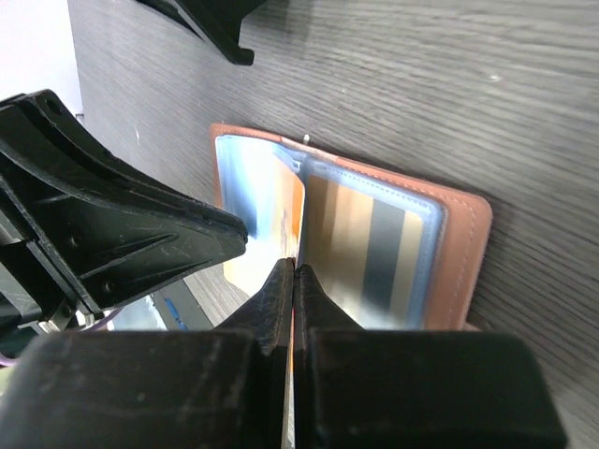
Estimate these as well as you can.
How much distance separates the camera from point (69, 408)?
~0.03 meters.

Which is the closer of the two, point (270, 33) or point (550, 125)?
Point (550, 125).

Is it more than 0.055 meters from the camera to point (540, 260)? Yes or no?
Yes.

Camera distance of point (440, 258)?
~0.11 meters.

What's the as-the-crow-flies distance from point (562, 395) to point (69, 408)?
~0.11 meters.

